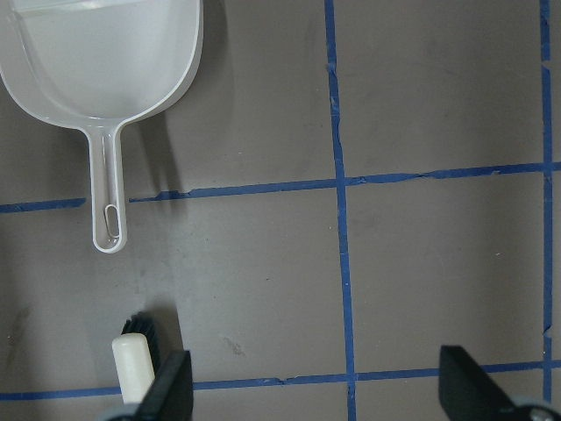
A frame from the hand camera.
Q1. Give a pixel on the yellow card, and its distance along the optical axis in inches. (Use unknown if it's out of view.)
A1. unknown

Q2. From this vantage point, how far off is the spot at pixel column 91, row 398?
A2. The camera is 20.0 inches from the spot at pixel column 91, row 398.

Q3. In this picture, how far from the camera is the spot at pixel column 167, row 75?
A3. Close to 18.2 inches.

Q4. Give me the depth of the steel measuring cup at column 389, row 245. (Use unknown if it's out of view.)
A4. unknown

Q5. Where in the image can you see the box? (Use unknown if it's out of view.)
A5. unknown

